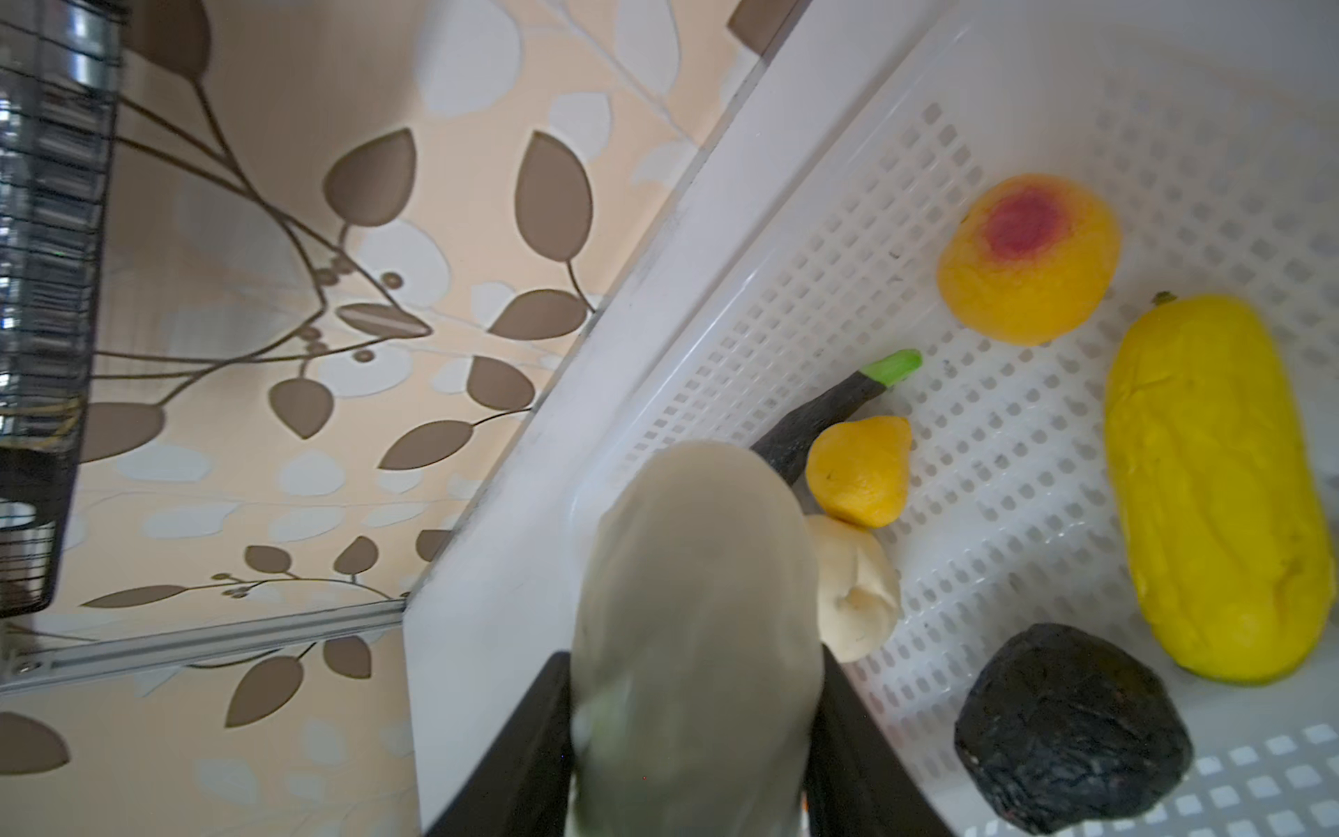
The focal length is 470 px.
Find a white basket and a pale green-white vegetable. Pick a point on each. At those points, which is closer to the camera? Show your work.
White basket: pixel (1015, 448), depth ≈ 22.9 cm
Pale green-white vegetable: pixel (696, 579), depth ≈ 7.5 cm
Depths: 7.5 < 22.9
Closer: pale green-white vegetable
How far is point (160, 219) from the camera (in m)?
0.315
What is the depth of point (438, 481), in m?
0.639
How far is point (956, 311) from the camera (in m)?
0.215
